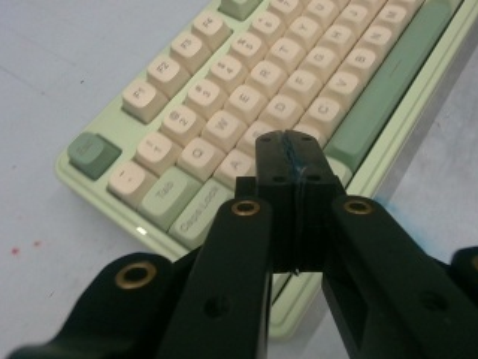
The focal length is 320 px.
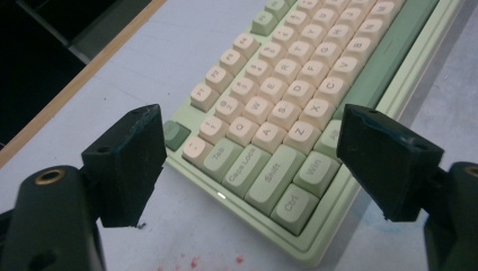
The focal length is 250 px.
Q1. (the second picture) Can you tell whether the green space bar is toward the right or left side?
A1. right

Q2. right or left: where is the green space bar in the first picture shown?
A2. right

